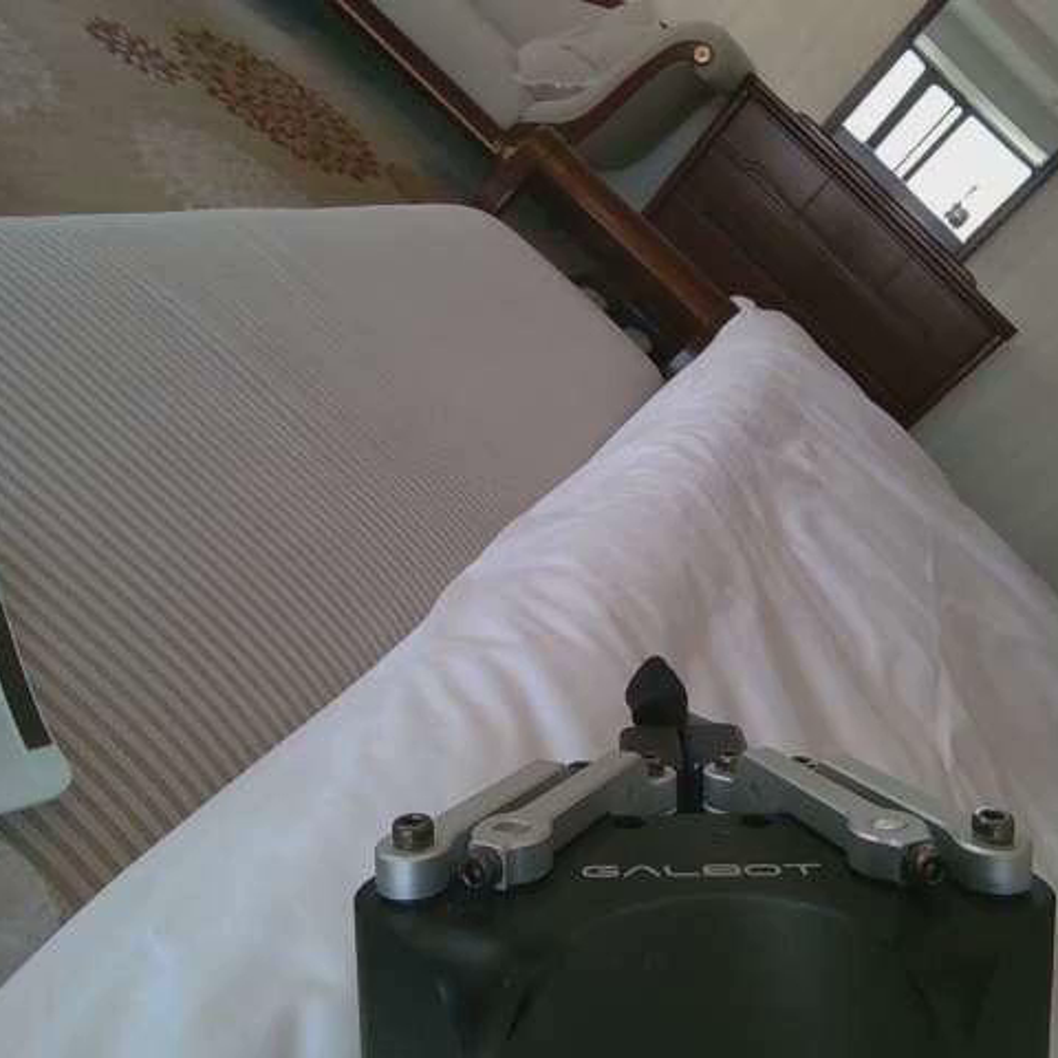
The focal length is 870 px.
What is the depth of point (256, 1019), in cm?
23.4
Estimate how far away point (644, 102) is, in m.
2.625
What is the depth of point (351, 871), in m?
0.284
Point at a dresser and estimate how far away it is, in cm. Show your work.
Pixel: (772, 210)
Edges: (698, 143), (955, 381)
Size in pixels = sqrt((955 - 698)^2 + (381 - 143)^2) = 350 px
True size ≈ 113.0 cm
Depth = focal length * true size / size in pixels = 870 * 113.0 / 350 = 280.9 cm
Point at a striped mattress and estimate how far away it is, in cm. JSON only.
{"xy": [223, 439], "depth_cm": 62.2}
